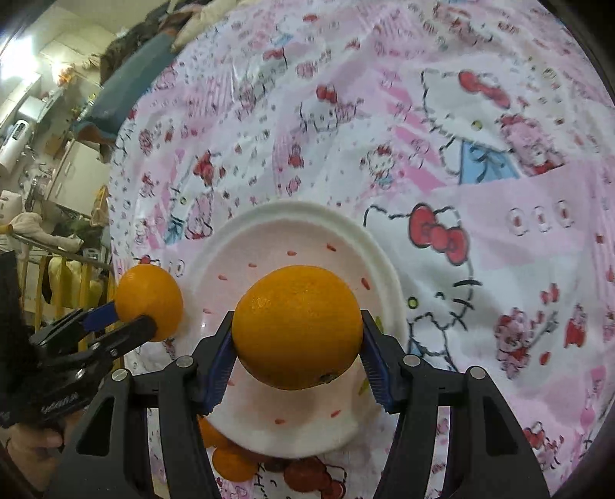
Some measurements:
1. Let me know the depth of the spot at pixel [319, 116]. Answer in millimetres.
About 197 mm.
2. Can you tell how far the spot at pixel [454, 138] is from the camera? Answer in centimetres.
Approximately 13.7 cm.
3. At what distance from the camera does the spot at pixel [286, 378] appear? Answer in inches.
3.4 in, roughly.
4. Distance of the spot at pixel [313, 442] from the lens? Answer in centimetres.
I'd say 12.1 cm.
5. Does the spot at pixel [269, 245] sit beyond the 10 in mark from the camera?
no
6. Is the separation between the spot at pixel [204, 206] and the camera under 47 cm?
yes
